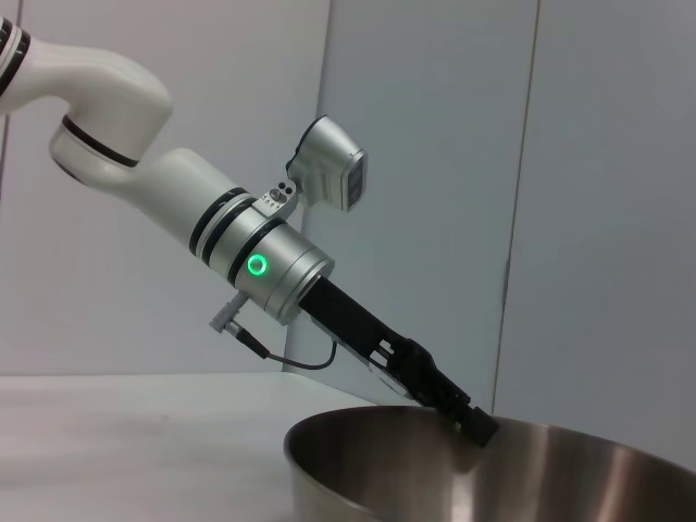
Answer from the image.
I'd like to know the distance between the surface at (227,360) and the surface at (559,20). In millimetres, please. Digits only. 622
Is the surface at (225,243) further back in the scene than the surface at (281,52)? No
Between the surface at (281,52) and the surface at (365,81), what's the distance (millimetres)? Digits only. 135
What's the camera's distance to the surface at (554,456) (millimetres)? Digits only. 413
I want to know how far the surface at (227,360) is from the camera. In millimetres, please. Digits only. 961
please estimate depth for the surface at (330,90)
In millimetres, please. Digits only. 1004
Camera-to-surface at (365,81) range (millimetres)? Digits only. 940
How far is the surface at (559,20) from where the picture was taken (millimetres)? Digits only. 695
